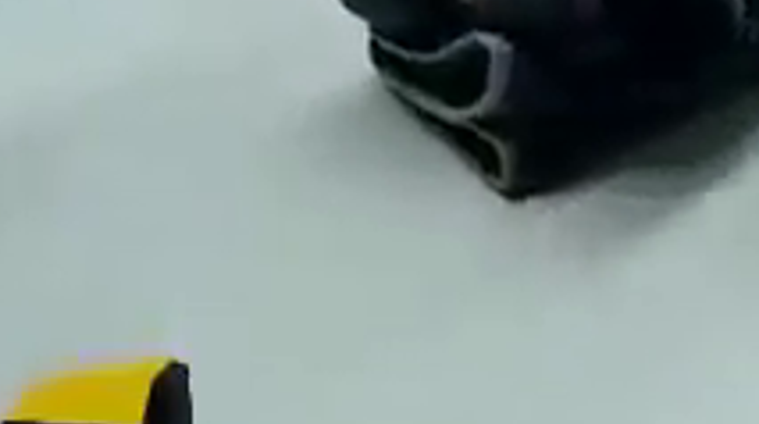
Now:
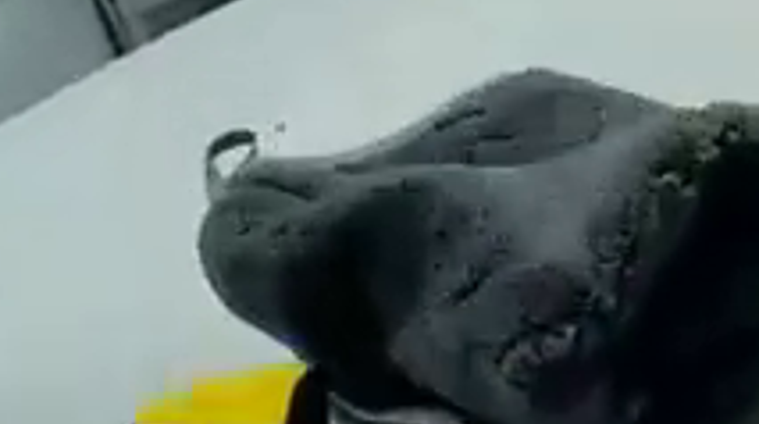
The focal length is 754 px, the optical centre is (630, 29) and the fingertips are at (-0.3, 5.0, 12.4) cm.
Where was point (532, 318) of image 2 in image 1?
out of view
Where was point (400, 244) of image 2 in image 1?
out of view
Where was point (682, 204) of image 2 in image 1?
out of view
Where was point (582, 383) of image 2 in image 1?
out of view
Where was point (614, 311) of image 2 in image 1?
out of view
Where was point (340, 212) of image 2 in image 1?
out of view
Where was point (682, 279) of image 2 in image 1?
out of view
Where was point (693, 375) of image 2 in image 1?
[664, 53]
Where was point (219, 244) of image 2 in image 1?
out of view
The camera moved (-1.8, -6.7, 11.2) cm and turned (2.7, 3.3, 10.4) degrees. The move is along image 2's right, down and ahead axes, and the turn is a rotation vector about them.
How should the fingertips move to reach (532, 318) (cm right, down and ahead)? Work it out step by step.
Same point in image 1: out of view, so can't triangulate
Depth ≈ 14.0 cm
Right of the camera ≈ -1.9 cm
Down from the camera ≈ 5.7 cm
From the fingertips = (right, down, depth) - fingertips = (-1.9, 5.7, 14.0) - (-0.3, 5.0, 12.4) = (-1.6, 0.7, 1.6) cm
Is that point where the fingertips would close? no
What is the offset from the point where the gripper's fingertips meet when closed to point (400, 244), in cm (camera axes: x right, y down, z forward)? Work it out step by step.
Same point in image 1: out of view, so can't triangulate
Depth ≈ 16.8 cm
Right of the camera ≈ -5.5 cm
Down from the camera ≈ 5.1 cm
From the fingertips = (right, down, depth) - fingertips = (-5.5, 5.1, 16.8) - (-0.3, 5.0, 12.4) = (-5.2, 0.1, 4.4) cm
Is that point where the fingertips would close? no
